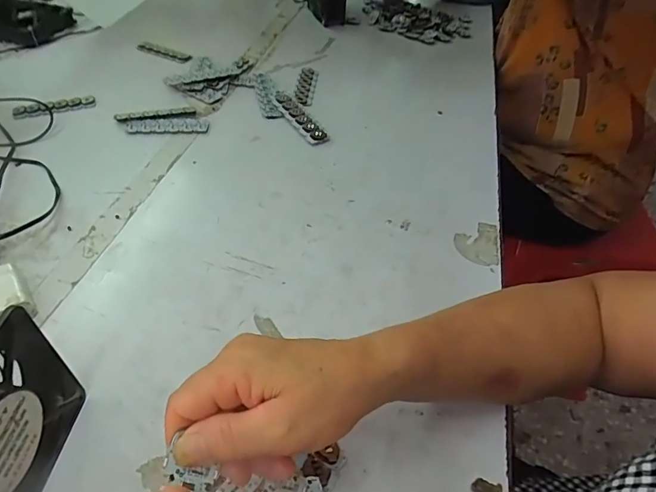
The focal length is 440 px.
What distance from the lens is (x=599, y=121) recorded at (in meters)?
0.686

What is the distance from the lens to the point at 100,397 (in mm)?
309

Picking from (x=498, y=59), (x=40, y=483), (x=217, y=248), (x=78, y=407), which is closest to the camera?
(x=40, y=483)

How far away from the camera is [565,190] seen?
73.8 centimetres

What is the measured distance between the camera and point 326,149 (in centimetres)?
54.2

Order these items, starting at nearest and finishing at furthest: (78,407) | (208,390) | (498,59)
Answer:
(208,390)
(78,407)
(498,59)

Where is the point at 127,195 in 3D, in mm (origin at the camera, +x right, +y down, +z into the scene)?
(-225, -57, 468)

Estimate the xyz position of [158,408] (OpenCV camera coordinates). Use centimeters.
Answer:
(-12.4, 11.9, 30.7)

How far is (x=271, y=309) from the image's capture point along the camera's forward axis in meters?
0.376

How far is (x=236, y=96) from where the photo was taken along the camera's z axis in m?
0.621

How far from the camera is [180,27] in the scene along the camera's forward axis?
0.842 m

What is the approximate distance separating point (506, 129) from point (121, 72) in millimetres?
619

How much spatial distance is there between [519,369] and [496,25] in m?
0.775

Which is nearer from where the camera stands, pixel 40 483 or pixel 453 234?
pixel 40 483

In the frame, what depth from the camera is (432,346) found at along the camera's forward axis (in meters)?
0.261

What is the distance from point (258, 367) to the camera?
217 millimetres

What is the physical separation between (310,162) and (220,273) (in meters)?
0.191

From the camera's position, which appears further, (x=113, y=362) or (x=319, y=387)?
(x=113, y=362)

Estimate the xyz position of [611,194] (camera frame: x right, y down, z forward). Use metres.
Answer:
(0.444, -0.082, 0.739)

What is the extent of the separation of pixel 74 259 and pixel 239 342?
0.847 ft

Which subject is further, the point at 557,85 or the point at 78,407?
the point at 557,85

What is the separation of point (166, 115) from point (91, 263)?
258mm

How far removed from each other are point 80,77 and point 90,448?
1.877 feet
